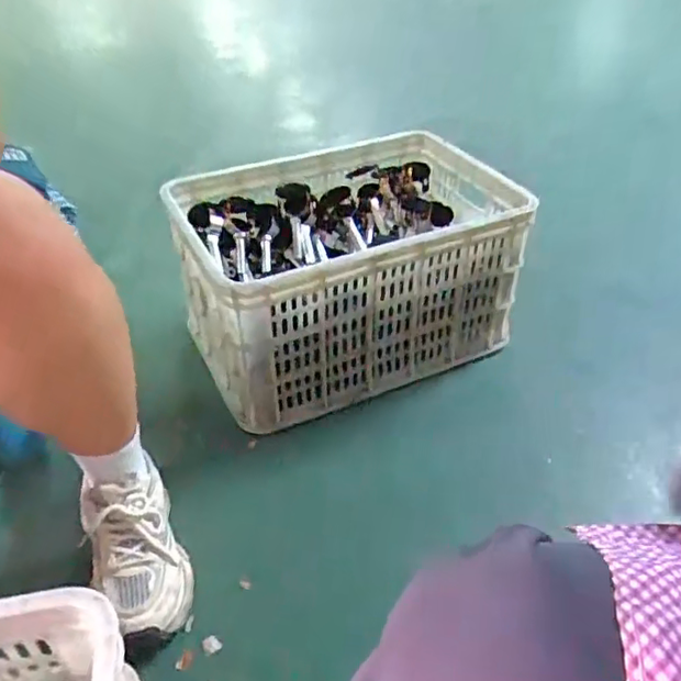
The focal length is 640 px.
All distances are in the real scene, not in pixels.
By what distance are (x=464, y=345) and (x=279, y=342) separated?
1.285 ft

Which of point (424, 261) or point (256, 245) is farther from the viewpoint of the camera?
point (256, 245)

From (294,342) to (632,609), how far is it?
2.379ft

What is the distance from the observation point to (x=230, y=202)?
3.727 ft

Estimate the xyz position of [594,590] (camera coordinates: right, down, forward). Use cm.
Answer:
(11.8, 11.6, 29.8)

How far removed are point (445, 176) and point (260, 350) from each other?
1.965 ft

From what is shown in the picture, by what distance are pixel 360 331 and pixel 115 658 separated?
2.087ft

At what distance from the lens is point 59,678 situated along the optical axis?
0.56 meters

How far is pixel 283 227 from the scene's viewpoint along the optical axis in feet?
3.91

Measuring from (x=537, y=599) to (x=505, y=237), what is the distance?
2.839 feet

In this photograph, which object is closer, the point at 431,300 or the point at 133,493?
the point at 133,493

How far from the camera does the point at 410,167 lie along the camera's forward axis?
1301mm

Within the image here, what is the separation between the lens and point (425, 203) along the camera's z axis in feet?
4.15

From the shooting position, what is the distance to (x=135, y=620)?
73.3 centimetres

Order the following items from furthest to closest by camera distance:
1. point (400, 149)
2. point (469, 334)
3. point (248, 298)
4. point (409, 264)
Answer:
point (400, 149), point (469, 334), point (409, 264), point (248, 298)

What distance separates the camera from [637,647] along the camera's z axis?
10.58 inches

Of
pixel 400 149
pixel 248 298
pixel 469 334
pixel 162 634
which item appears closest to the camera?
pixel 162 634

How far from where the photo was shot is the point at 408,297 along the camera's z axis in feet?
3.43

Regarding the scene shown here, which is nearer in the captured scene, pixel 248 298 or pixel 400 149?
pixel 248 298

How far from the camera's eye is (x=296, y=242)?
119.1 centimetres

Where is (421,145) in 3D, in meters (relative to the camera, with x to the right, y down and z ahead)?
(0.165, -0.401, 1.303)

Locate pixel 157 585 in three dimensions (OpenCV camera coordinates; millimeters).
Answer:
(-221, 296, 767)

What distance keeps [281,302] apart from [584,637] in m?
0.68
